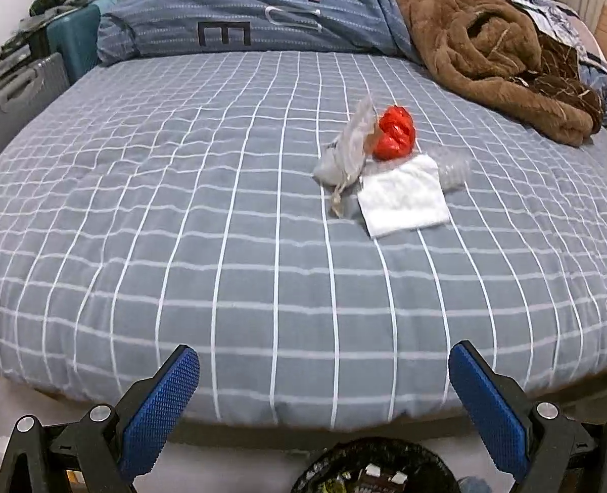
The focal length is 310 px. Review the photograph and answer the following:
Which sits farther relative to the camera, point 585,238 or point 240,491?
point 240,491

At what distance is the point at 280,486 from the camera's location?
1.767 ft

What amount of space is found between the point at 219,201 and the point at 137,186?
0.12 metres

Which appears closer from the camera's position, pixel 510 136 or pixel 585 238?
pixel 585 238

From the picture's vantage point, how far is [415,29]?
0.67 meters

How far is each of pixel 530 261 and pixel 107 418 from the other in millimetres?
387

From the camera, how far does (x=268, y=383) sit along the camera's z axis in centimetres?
22.4

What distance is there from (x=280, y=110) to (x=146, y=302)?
0.37 meters

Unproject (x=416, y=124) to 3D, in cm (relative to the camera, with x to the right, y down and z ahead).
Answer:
(19.2, -21.6, 48.6)

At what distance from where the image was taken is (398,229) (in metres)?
0.31

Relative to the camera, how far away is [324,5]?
670 millimetres

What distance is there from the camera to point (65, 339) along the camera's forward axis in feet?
0.74

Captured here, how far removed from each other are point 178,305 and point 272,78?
0.55 metres

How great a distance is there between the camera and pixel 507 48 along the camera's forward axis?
57.1 centimetres

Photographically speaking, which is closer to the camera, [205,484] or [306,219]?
[306,219]

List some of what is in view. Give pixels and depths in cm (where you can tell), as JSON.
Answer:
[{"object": "clear plastic wrapper", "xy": [348, 150]}, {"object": "folded blue duvet", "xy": [265, 18], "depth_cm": 69.1}, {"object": "bed", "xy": [224, 261], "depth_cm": 27.1}, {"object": "crumpled red bag", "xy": [394, 133], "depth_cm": 36.2}, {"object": "white tissue", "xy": [404, 195], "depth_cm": 31.0}]

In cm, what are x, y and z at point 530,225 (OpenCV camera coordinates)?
(30.2, -3.3, 33.5)

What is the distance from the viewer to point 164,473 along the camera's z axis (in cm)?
53.5
